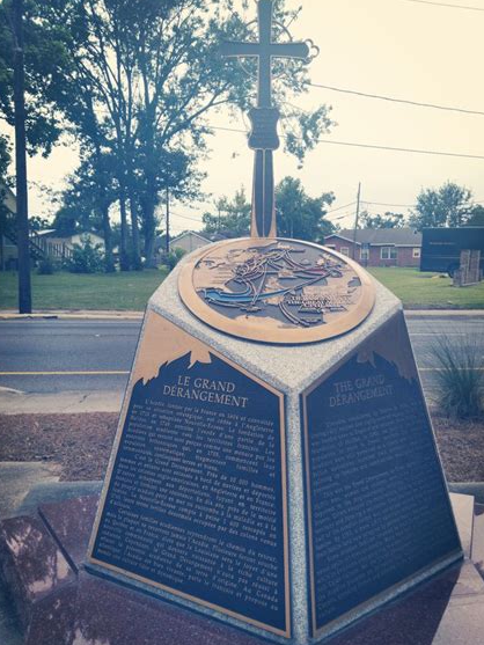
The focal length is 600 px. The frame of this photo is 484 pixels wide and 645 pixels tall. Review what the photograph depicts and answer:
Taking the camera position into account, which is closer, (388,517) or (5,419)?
(388,517)

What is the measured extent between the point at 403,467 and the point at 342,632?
800mm

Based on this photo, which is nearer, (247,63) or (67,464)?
(67,464)

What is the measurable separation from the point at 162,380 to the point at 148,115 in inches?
1127

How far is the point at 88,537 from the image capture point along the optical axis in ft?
10.1

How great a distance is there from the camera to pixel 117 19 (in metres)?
26.1

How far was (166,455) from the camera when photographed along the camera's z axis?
2.71 meters

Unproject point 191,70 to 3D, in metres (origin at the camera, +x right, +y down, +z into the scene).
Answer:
(-2.38, -11.92, 28.72)

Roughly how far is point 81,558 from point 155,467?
62 cm

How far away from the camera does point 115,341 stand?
35.6ft

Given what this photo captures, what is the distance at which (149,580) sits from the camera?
2.59 metres

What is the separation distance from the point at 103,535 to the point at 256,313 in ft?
4.21

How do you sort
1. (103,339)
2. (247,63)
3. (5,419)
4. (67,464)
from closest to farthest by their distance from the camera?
(67,464) → (5,419) → (103,339) → (247,63)

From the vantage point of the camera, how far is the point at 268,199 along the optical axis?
417cm

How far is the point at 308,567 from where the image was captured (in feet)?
7.51

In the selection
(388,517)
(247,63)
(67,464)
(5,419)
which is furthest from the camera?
(247,63)

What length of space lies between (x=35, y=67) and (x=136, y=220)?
565 inches

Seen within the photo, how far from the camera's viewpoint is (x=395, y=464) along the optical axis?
2.74 metres

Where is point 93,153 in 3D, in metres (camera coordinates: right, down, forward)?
(-7.53, -8.54, 30.65)

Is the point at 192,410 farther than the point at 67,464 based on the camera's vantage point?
No

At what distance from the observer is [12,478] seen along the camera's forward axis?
13.8ft

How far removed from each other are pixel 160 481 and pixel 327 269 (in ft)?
5.07

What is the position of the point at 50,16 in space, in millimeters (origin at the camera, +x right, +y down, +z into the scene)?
(-7786, -12414, 24761)
